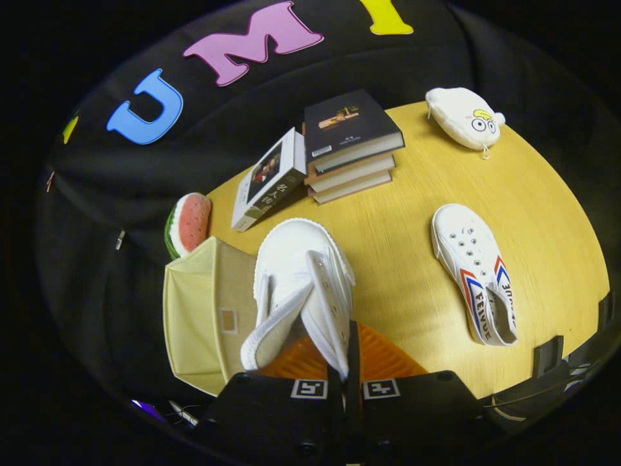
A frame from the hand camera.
Prompt: Where along the depth axis is point (379, 308), counting from the camera? Reply in plain English.
Response: I'd say 29.8 cm.

Prompt: I need to know if the storage box is closer than 70 cm to the camera. If it isn't there, say 'not visible'.
Response: yes

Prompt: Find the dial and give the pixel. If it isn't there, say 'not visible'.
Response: not visible

Prompt: Looking at this photo, what's the depth of point (197, 121)? Reply in plain English.
Response: Somewhere near 55.2 cm.

